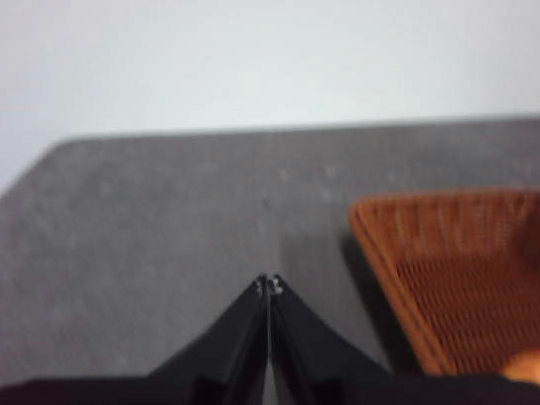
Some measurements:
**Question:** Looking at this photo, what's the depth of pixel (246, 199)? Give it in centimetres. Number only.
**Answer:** 55.4

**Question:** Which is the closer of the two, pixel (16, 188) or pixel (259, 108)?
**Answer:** pixel (16, 188)

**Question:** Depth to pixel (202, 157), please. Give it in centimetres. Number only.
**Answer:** 67.5

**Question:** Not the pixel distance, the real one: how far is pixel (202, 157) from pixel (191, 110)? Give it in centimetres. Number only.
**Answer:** 12.0

